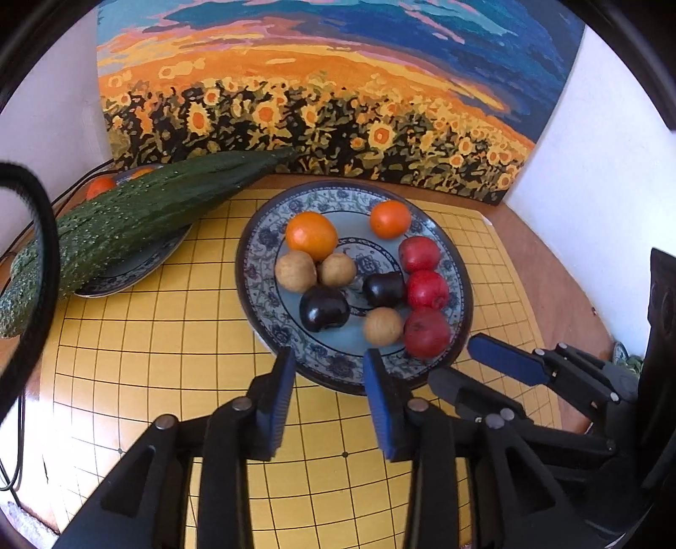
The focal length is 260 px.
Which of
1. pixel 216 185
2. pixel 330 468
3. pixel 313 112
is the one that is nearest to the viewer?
pixel 330 468

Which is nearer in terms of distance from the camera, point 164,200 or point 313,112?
point 164,200

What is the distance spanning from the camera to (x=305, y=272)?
5.97 inches

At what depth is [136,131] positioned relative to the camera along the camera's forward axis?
0.528 ft

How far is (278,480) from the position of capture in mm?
114

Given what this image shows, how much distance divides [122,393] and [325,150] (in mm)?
263

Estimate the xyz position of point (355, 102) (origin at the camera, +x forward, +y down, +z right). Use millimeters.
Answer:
(186, -165, 26)

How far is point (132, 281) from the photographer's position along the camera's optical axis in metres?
0.136

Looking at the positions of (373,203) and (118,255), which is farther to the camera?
(373,203)

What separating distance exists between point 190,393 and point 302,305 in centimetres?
8.7

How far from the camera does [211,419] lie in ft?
0.222

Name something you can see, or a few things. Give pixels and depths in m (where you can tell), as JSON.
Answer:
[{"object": "red apple", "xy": [427, 332], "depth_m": 0.142}, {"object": "blue patterned plate", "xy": [271, 270], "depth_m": 0.171}, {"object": "brown fruit", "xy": [382, 326], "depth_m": 0.146}, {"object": "long green bitter gourd", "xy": [140, 216], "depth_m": 0.126}, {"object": "yellow grid mat", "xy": [169, 359], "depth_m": 0.136}, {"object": "orange fruit", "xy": [99, 186]}]

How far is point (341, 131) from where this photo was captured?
0.211 m

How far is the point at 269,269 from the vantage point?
0.171 metres

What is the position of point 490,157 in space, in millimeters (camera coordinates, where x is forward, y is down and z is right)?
(239, -160, 201)

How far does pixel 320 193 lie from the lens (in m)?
0.210

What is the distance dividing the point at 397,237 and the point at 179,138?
21.8cm
